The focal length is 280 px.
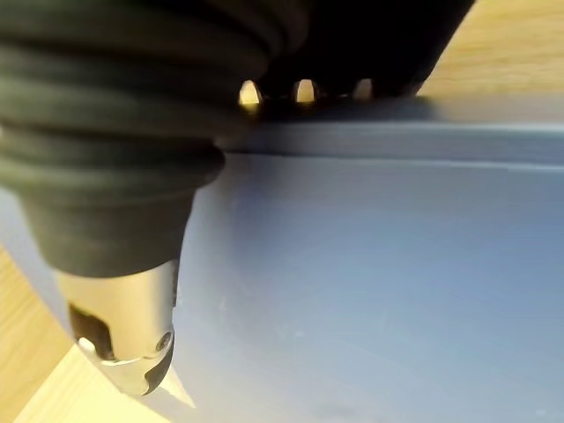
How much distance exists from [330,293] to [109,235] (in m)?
0.078

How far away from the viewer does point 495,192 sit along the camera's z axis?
6.9 centimetres

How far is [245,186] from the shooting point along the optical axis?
0.094 metres

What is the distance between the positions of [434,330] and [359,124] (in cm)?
7.8

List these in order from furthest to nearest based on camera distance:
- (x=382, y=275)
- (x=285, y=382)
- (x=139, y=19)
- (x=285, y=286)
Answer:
(x=285, y=382), (x=285, y=286), (x=382, y=275), (x=139, y=19)

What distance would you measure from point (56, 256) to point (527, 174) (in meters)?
0.111

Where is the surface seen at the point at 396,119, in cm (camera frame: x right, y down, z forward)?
(3.2, -2.6, 7.0)

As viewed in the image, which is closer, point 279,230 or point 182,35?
point 182,35

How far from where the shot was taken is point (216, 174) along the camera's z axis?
0.229 ft

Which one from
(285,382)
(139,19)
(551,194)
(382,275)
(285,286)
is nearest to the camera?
(139,19)

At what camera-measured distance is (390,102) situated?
3.10 inches

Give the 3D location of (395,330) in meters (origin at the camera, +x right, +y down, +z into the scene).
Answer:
(0.048, 0.040, 0.107)

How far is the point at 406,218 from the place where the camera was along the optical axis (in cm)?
7.9

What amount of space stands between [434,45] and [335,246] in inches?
2.60

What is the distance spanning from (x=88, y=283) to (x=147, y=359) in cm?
3.6

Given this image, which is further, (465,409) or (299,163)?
(465,409)

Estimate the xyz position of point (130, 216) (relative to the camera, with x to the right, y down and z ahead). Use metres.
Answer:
(-0.030, -0.002, 0.061)

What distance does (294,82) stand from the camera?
99 mm

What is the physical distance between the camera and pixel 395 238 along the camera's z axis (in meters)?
0.083

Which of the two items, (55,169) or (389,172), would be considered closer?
(55,169)

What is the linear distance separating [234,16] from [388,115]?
4.4cm

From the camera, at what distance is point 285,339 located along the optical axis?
5.35 inches

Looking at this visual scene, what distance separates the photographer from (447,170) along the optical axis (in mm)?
69
